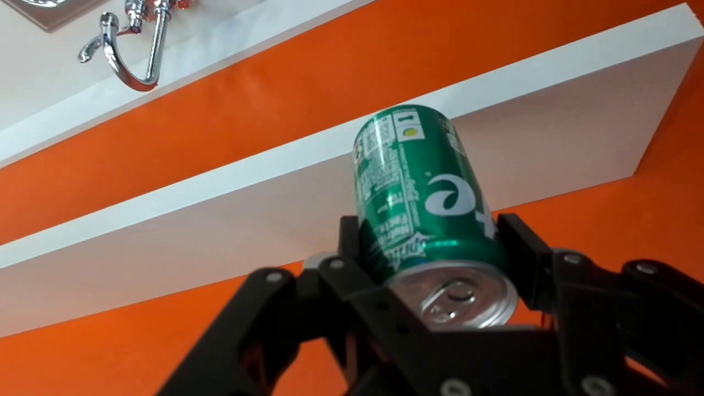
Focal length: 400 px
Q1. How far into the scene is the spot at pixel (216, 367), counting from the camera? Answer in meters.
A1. About 0.084 m from the camera.

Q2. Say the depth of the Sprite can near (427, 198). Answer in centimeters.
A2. Approximately 13.9 cm.

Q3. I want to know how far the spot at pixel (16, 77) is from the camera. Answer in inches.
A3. About 32.6 in.

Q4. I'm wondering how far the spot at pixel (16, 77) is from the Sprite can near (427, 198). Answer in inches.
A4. Best guess: 40.5 in.

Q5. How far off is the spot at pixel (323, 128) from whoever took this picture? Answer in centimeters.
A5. Approximately 60.2 cm.

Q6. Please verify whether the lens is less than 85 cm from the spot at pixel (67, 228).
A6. Yes

